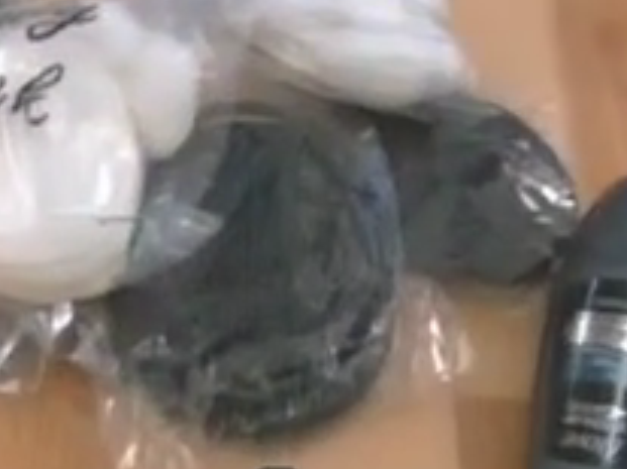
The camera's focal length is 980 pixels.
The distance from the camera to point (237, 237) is 26.3 cm.
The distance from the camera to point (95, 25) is 24.6 cm.
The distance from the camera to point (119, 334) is 25.0 cm.
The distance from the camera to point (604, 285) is 25.5 cm.
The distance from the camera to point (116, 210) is 23.4 cm.
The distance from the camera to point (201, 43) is 31.3 cm.
